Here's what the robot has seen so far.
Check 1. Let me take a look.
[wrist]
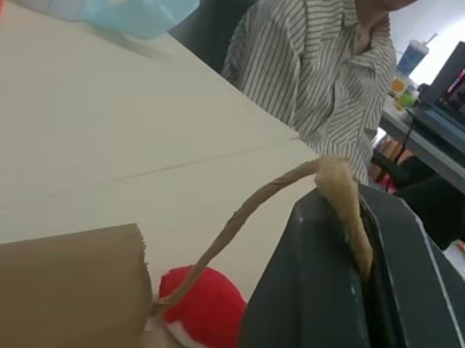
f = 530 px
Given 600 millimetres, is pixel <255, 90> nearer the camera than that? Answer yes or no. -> No.
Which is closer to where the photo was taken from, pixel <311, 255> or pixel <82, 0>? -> Pixel <311, 255>.
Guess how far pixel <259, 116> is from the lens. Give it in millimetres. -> About 814 millimetres.
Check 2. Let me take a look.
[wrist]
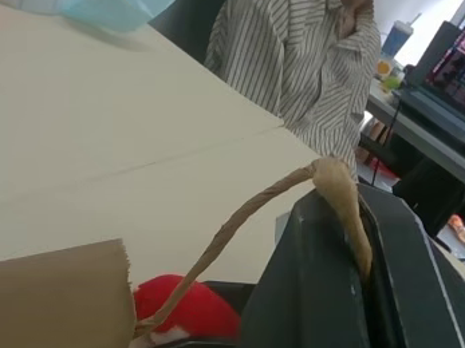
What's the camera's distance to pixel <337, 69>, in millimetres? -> About 1046 millimetres.
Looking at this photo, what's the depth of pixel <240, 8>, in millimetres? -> About 1004 millimetres.
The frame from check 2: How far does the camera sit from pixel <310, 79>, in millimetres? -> About 1035 millimetres.
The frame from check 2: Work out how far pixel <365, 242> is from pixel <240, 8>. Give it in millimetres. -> About 991 millimetres.
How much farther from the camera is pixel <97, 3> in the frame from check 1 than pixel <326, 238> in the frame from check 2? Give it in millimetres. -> 699 millimetres.
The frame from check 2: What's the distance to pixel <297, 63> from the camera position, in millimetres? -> About 1008 millimetres.
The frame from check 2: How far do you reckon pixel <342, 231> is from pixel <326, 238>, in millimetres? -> About 3 millimetres.
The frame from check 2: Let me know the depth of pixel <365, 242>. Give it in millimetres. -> About 68 millimetres.
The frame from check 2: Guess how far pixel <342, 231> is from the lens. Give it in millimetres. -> About 71 millimetres.
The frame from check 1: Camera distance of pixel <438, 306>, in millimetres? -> About 61 millimetres.
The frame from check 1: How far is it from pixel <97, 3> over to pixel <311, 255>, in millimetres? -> About 773 millimetres.
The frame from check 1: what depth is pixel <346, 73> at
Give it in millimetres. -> About 1033 millimetres.
